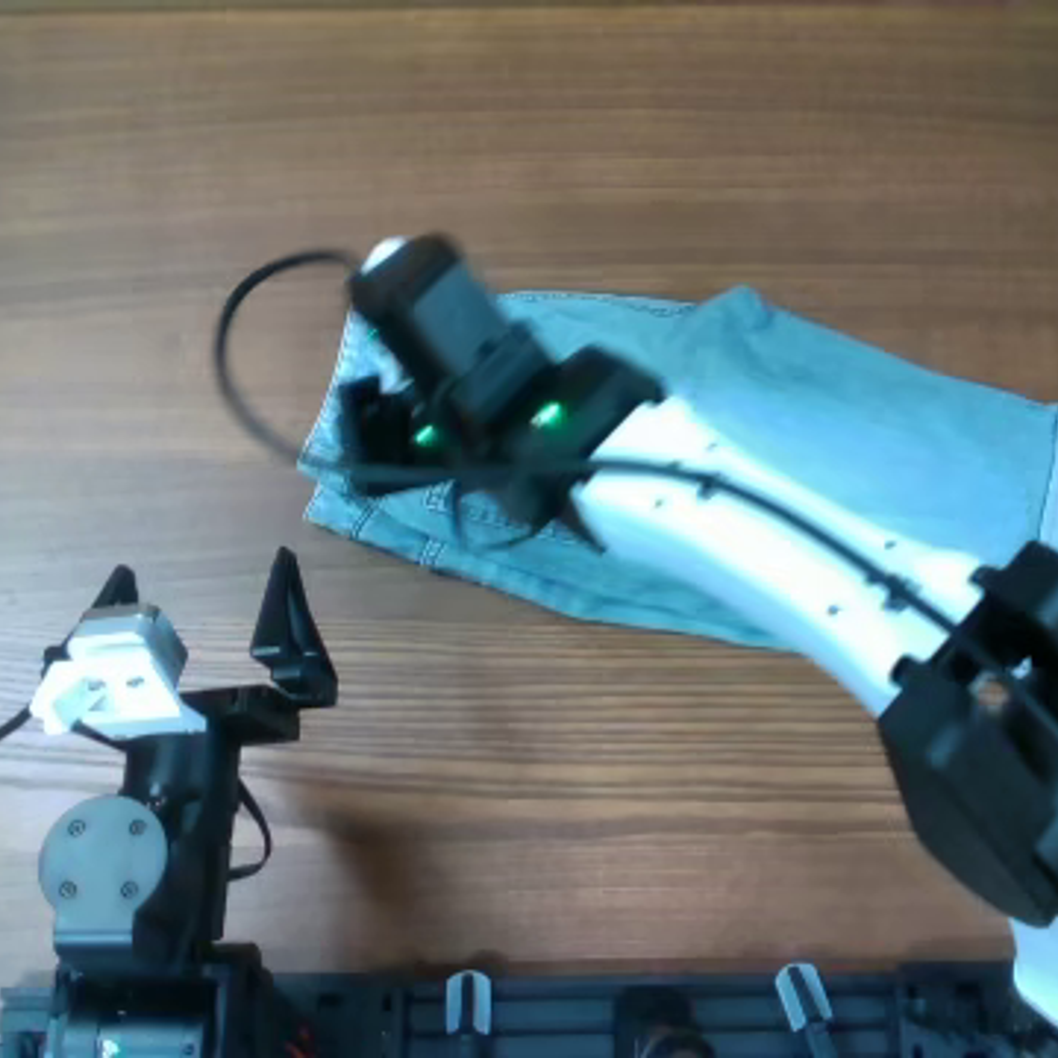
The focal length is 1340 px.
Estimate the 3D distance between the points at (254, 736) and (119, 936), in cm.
16.1
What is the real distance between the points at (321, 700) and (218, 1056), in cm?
18.8
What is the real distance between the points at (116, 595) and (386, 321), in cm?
25.0
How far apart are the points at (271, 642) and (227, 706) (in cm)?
3.9
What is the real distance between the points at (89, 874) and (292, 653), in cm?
14.8
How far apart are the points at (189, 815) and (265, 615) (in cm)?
10.7
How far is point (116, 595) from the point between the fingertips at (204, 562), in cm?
5.1
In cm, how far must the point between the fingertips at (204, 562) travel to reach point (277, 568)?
5.4
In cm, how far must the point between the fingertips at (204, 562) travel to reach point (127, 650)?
6.7
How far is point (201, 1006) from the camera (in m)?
0.63
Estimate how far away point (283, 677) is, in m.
0.70
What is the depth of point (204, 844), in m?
0.67
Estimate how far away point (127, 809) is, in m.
0.60
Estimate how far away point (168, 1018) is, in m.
0.63
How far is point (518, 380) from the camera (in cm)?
63.3
